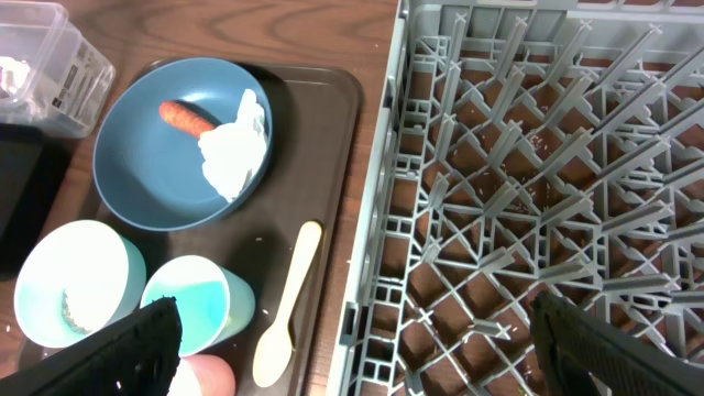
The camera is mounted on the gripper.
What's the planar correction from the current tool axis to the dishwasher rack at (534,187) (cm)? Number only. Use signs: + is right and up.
[18.4, -6.9]
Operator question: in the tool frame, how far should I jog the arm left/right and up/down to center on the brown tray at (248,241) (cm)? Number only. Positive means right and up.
[-10.9, -13.1]
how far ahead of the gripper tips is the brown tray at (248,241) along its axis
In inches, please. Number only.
10.0
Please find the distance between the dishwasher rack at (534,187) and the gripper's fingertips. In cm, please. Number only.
32.3
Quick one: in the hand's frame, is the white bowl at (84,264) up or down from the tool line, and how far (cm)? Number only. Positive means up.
-15.8
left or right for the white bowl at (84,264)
left
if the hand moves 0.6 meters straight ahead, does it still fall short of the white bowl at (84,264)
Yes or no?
No
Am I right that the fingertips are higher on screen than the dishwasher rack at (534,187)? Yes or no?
No
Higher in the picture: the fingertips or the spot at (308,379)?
The fingertips
